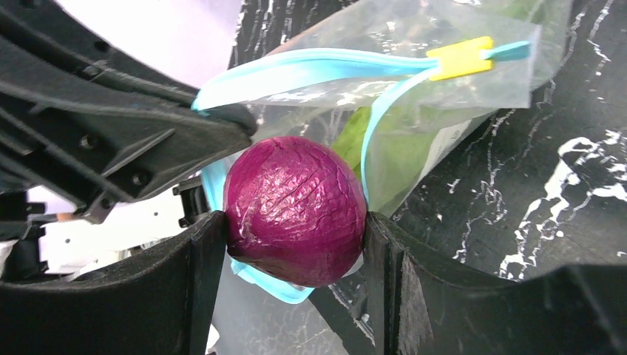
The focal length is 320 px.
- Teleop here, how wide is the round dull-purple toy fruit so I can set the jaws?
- 59 millimeters
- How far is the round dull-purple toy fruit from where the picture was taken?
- 126 millimeters
